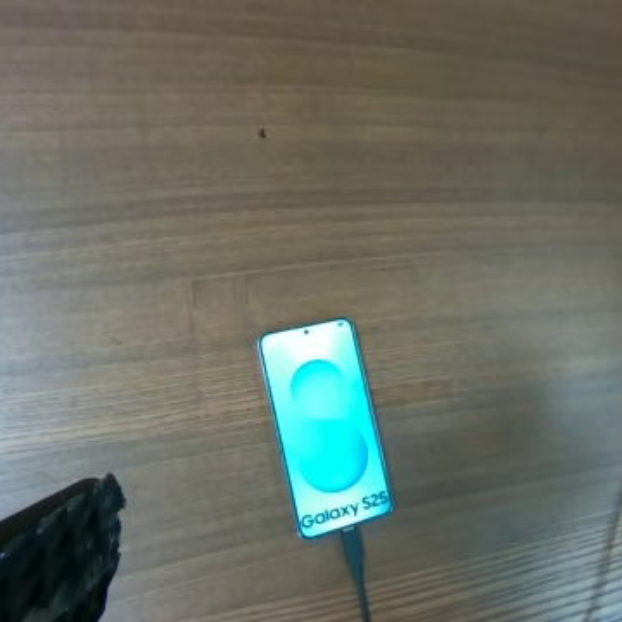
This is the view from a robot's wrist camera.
the phone fingertip range (cm): 30.8
